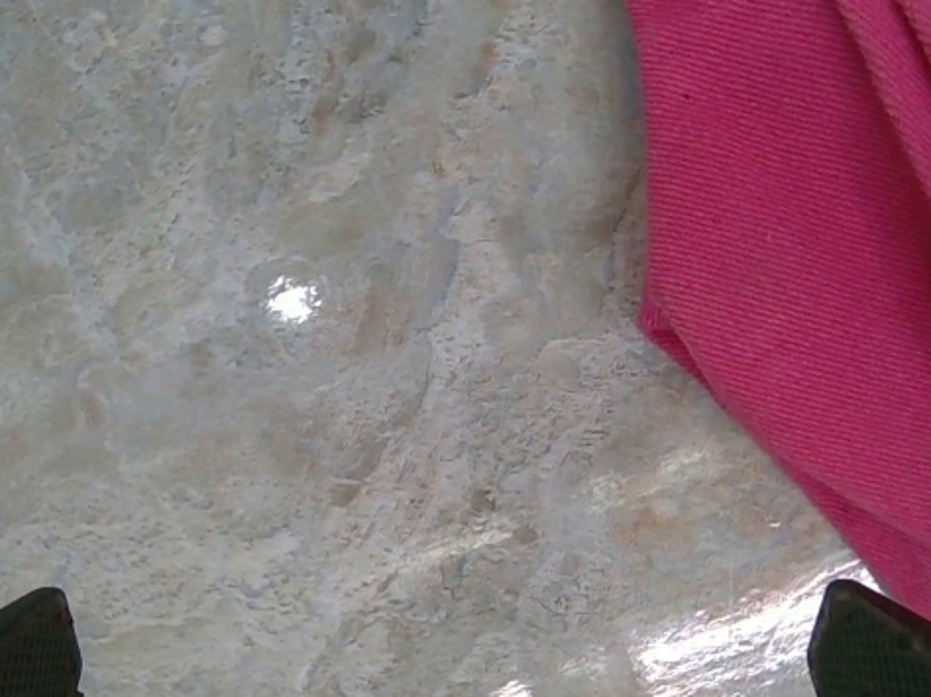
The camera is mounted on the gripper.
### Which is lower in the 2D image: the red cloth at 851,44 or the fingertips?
the fingertips

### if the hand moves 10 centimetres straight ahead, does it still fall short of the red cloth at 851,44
no

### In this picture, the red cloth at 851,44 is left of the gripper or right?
right

